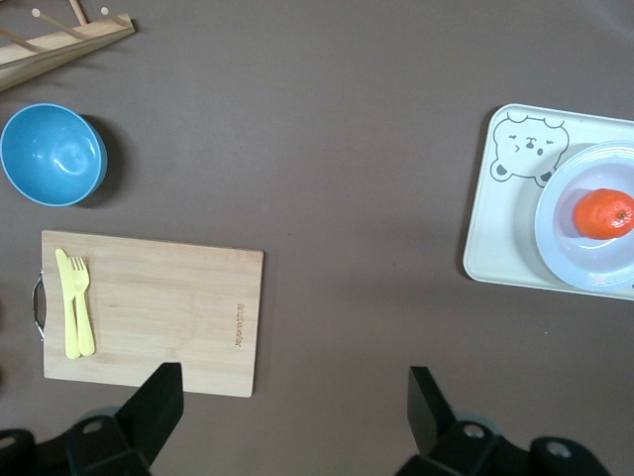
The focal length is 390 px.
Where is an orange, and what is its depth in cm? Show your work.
Location: (604, 214)
Edge pixels: (603, 188), (603, 239)
Size in the image = 239 - 188 = 51 px
Physical size ~ 7.2 cm
Depth = focal length * physical size / size in the image = 390 * 7.2 / 51 = 55.1 cm
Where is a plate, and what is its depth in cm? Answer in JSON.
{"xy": [570, 249], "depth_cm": 59.1}
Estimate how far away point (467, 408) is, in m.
0.63
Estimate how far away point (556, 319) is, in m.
0.61
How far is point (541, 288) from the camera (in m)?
0.60
